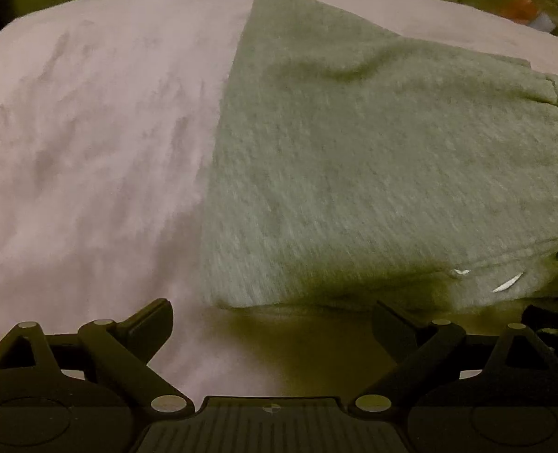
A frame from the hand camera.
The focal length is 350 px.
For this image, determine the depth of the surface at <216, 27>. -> 37.8cm.
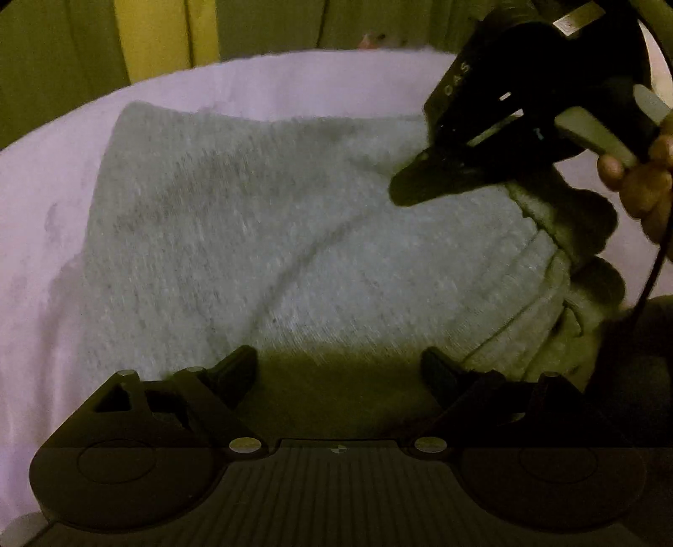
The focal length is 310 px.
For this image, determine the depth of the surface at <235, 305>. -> 15.8cm.
